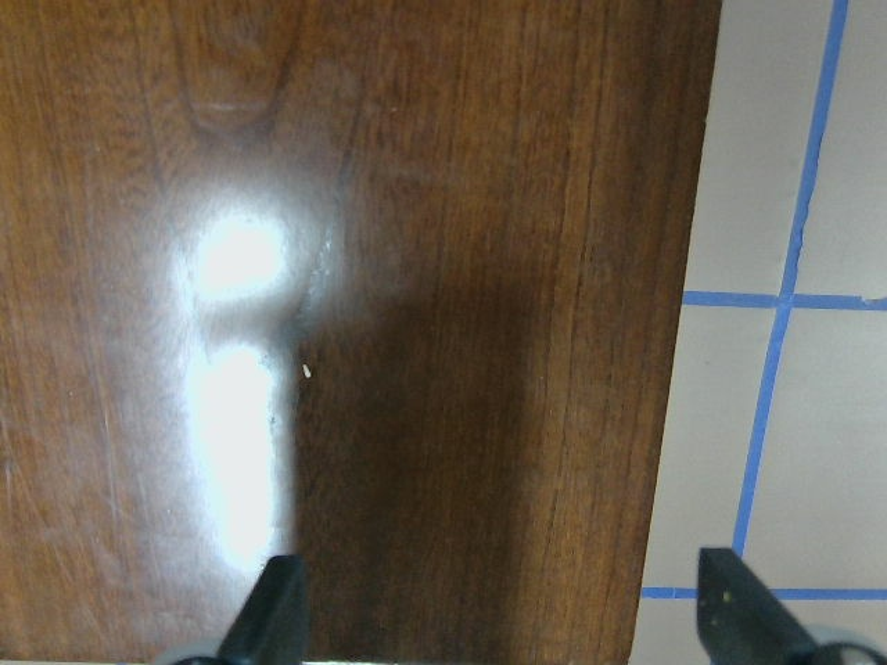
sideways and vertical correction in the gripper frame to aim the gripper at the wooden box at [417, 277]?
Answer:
2.3 centimeters left; 7.0 centimeters up
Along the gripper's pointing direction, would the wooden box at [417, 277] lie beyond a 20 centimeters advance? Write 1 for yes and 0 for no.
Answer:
0
